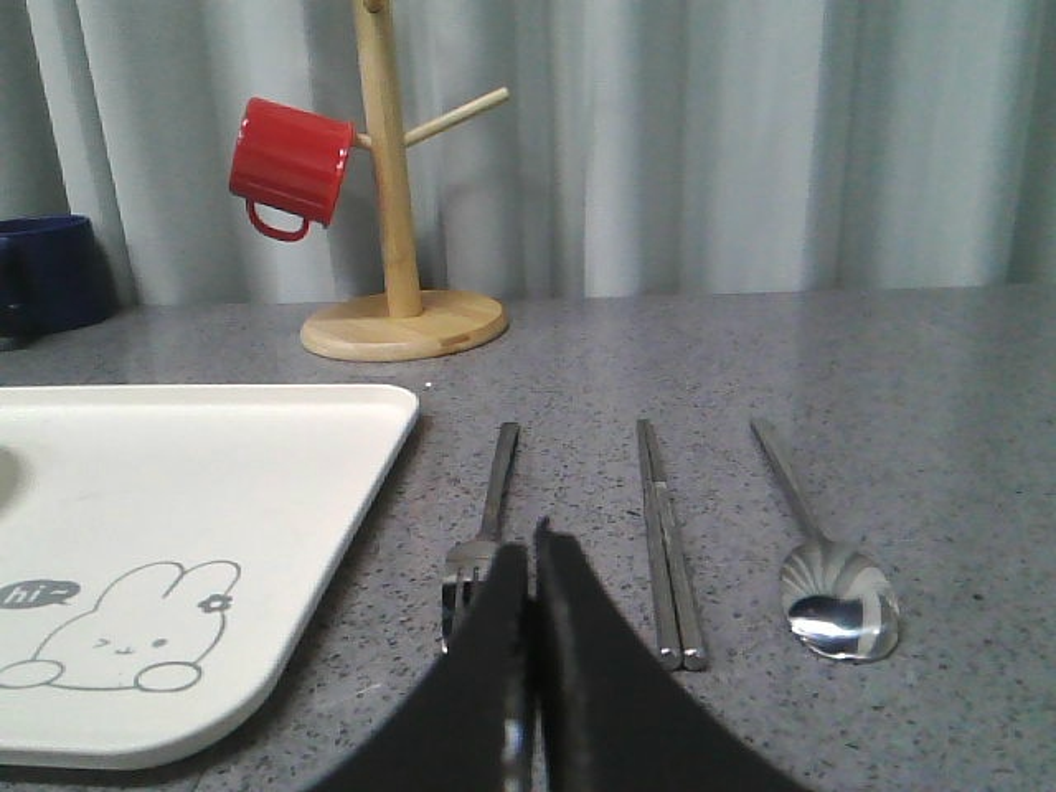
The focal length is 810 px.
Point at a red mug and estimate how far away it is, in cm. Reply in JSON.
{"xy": [291, 152], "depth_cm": 52.2}
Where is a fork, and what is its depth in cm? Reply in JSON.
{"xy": [467, 561], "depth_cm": 29.5}
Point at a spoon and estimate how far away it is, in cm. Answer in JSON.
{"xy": [837, 598], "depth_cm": 27.3}
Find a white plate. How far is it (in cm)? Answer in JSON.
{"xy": [182, 518], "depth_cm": 35.0}
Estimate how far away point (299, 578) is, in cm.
30.4
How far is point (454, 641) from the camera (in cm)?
8.6
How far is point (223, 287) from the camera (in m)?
0.712
